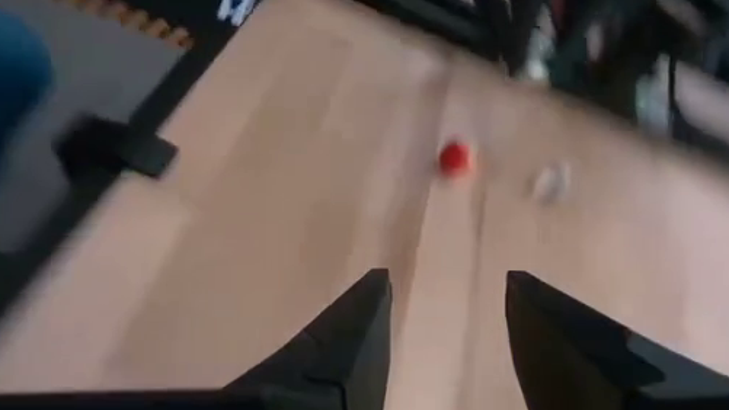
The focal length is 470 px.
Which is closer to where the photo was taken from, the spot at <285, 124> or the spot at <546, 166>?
The spot at <285, 124>.

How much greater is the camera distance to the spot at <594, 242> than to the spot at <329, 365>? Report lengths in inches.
12.6 inches.

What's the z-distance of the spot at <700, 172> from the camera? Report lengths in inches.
20.0 inches.

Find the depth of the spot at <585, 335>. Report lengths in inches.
2.8 inches.

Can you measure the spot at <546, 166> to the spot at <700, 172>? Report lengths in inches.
9.3 inches.

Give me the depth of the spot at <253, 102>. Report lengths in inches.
13.8 inches.

